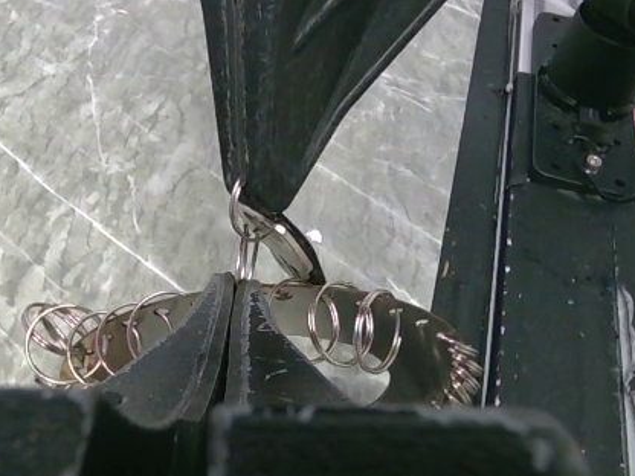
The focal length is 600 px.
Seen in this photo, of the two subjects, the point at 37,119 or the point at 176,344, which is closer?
the point at 176,344

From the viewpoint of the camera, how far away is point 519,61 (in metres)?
0.479

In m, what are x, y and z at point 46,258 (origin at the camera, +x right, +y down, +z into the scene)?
(-0.149, 0.011, 0.316)

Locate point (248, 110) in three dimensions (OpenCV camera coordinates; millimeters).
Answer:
(-15, -26, 123)

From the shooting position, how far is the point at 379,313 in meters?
0.163

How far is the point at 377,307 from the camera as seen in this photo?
16.3 cm

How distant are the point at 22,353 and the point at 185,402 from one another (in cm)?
24.6

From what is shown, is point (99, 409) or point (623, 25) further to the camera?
point (623, 25)

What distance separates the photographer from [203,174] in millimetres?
368

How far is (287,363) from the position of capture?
92mm

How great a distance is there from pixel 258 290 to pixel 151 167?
253 millimetres

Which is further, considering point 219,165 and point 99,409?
point 219,165

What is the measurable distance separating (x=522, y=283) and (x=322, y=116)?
0.804 feet

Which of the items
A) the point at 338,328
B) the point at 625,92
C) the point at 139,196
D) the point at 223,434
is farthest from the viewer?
the point at 625,92

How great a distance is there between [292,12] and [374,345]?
91mm

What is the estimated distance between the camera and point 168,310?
0.163 m

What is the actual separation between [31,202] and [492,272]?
0.894 ft

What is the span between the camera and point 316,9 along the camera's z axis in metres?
0.124

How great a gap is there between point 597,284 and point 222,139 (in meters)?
0.289

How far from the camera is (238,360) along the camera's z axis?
0.093 meters

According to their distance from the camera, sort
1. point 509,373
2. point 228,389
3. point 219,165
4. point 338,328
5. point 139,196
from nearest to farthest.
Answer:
point 228,389, point 338,328, point 509,373, point 139,196, point 219,165

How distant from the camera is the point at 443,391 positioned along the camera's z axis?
182 mm

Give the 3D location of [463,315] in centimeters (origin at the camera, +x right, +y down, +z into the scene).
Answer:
(7.8, 4.2, 33.4)
